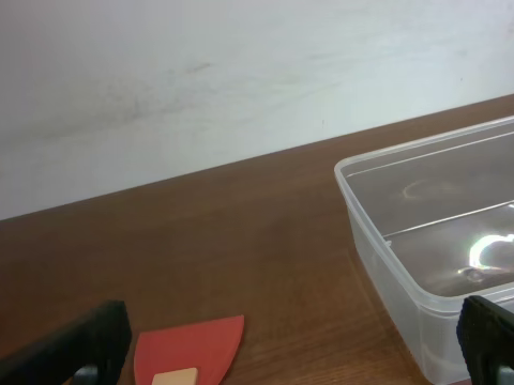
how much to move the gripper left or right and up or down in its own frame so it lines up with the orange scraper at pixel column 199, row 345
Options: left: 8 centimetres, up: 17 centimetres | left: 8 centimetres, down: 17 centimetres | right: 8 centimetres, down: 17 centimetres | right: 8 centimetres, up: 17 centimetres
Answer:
left: 8 centimetres, down: 17 centimetres
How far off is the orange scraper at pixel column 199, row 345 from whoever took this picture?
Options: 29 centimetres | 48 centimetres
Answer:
29 centimetres
